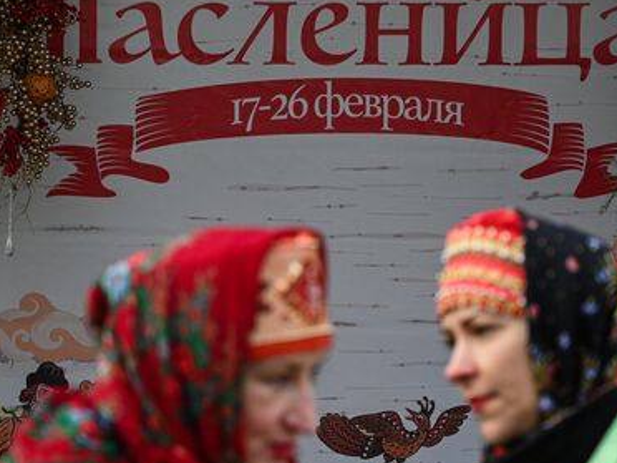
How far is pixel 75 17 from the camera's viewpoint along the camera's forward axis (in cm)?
1193

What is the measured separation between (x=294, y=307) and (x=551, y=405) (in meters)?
1.35

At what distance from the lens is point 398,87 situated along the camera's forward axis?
39.6 feet

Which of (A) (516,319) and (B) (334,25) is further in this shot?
(B) (334,25)

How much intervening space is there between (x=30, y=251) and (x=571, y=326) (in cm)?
658

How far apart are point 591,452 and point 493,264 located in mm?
384

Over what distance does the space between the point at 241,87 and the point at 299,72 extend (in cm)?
22

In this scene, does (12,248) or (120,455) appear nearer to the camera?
(120,455)

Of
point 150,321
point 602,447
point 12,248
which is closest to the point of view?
point 150,321

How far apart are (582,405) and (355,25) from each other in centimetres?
645

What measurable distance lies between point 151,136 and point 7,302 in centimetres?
82

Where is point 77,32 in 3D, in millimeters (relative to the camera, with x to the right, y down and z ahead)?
(-862, -741, 12079)

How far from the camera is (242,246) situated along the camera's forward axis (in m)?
4.37

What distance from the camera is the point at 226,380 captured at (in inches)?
169

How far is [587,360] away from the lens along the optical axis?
226 inches

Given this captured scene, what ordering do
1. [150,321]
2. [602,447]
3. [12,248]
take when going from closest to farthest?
[150,321] < [602,447] < [12,248]

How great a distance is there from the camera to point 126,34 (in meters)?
12.1

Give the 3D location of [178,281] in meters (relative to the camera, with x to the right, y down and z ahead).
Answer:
(-0.17, 0.07, 4.32)

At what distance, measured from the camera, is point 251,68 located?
39.6 feet

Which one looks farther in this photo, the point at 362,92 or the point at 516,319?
the point at 362,92

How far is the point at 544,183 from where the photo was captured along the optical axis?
1201cm

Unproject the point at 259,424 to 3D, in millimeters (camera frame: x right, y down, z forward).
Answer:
(-67, 265, 4453)

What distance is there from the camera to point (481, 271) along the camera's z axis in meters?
5.83
